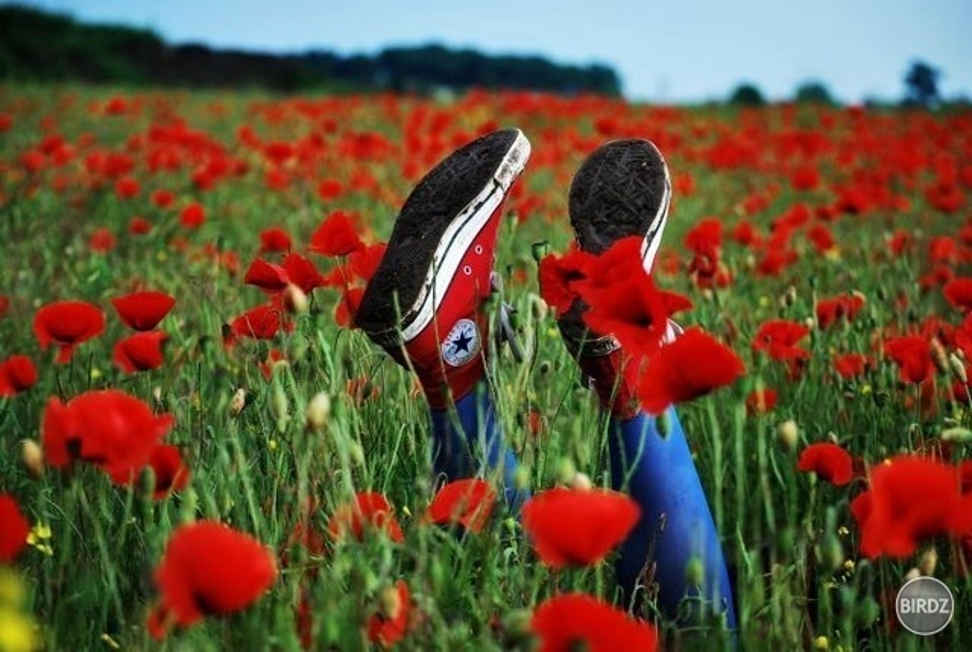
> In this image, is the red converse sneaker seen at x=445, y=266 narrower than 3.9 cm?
no
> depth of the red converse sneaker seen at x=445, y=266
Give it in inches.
55.3 in
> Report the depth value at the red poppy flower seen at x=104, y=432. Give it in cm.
110.3 cm
